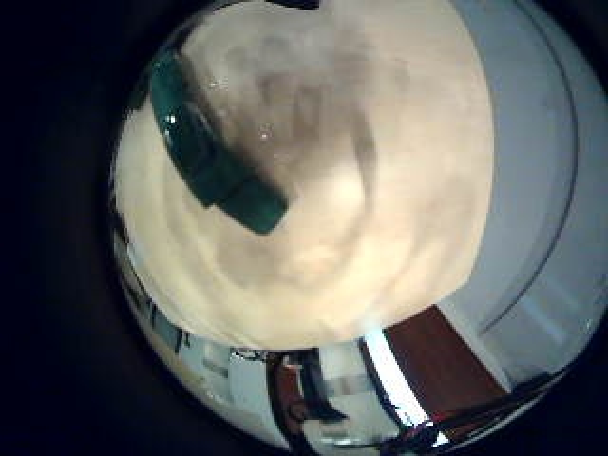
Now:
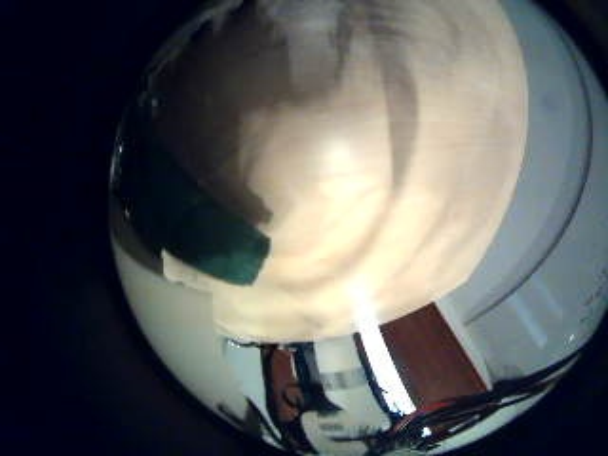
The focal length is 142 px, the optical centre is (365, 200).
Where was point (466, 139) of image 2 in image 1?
[418, 149]
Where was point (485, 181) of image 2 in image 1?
[449, 179]
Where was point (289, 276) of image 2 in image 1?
[295, 260]
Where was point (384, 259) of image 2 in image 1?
[369, 247]
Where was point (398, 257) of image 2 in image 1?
[380, 246]
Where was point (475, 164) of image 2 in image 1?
[433, 166]
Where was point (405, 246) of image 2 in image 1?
[384, 235]
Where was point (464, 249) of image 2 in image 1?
[448, 245]
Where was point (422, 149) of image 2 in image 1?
[381, 160]
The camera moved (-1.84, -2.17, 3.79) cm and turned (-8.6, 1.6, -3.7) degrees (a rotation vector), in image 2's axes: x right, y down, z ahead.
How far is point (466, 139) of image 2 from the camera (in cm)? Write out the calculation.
Match in image 1: (418, 149)
Lens distortion: too large to triangulate
Depth ≈ 7.9 cm
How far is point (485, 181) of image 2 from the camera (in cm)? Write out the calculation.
Match in image 1: (449, 179)
Lens distortion: too large to triangulate
Depth ≈ 10.8 cm
